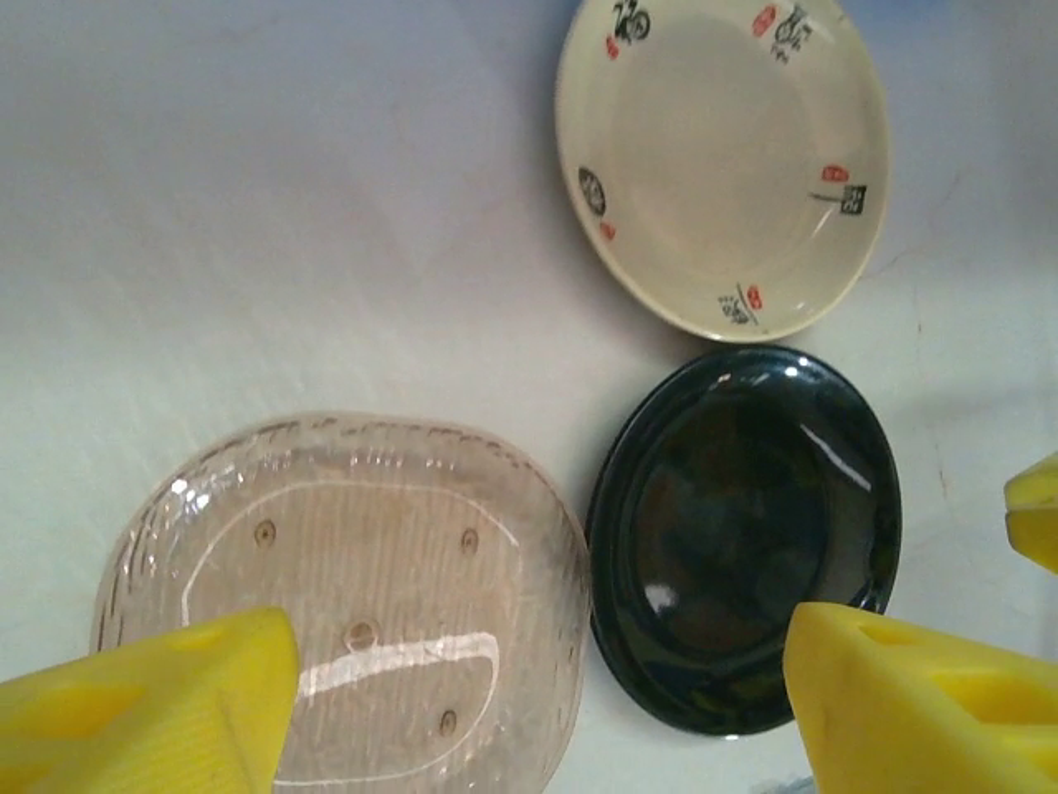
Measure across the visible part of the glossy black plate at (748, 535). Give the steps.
Real span ≈ 14.7 cm
Edges: (616, 677), (860, 394)
Apparent span = √((860 − 616)² + (677 − 394)²) = 374 px
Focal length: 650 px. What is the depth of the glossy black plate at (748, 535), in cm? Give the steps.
Distance = focal length × real span ÷ apparent span = 650 × 14.7 ÷ 374 = 25.5 cm
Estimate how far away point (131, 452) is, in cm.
18.5
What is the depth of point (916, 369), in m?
0.300
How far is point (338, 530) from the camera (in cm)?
20.5
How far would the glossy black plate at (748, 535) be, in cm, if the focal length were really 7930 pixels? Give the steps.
Distance = focal length × real span ÷ apparent span = 7930 × 14.7 ÷ 374 = 311.7 cm
